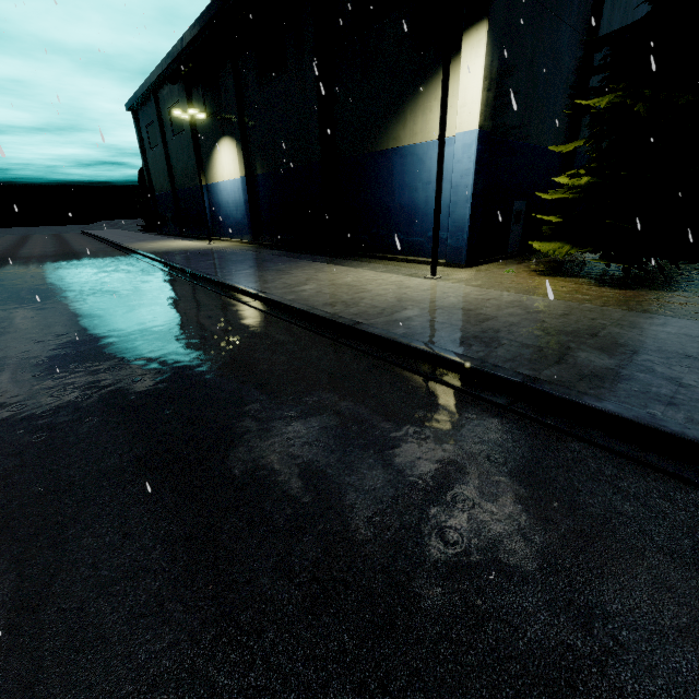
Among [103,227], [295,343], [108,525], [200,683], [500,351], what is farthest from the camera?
[103,227]

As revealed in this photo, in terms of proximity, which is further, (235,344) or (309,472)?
(235,344)

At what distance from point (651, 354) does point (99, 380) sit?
932 cm

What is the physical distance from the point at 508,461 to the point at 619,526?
41.7 inches

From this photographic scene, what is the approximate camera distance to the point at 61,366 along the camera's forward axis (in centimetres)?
665

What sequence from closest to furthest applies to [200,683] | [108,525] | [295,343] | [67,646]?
[200,683]
[67,646]
[108,525]
[295,343]

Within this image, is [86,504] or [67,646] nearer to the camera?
[67,646]

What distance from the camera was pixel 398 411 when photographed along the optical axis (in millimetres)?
4871

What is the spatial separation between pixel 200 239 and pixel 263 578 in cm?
3952

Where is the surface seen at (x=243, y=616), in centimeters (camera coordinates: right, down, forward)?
(-75, 187, 245)

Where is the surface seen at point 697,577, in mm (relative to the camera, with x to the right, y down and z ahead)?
(2605, 1705, 2617)

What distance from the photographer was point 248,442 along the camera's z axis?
4.29m

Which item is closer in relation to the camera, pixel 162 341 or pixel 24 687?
pixel 24 687

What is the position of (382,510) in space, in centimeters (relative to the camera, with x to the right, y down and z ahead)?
(31, 151, 328)

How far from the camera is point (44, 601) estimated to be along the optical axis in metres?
2.58

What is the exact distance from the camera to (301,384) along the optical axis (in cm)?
568

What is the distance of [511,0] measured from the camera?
13297 mm

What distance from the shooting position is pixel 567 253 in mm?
12555

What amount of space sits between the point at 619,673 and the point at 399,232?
17.8 metres

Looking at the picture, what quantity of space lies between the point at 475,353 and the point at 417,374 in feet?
3.59

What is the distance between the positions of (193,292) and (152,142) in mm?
44449

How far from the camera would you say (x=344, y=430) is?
14.7 ft

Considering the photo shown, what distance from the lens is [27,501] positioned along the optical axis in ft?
11.5
